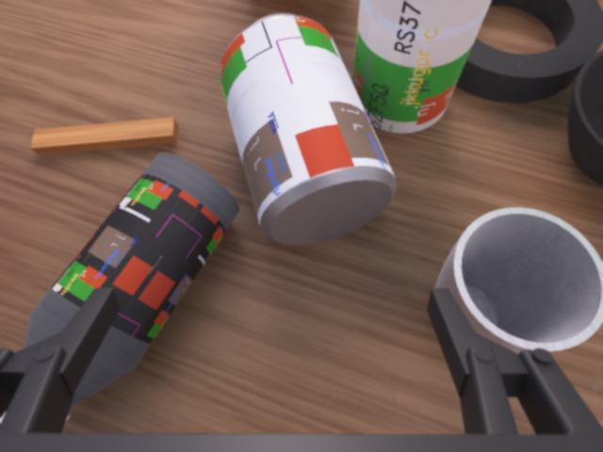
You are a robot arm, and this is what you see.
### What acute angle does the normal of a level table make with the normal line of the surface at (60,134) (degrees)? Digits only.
0

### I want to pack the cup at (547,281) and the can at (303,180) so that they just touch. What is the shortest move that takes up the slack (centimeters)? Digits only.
4

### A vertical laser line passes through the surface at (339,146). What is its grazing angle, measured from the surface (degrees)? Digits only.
77

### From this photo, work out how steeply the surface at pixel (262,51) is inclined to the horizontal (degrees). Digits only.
17

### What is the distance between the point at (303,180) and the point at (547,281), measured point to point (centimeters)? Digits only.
12

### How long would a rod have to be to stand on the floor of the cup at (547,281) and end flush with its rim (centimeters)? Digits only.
7

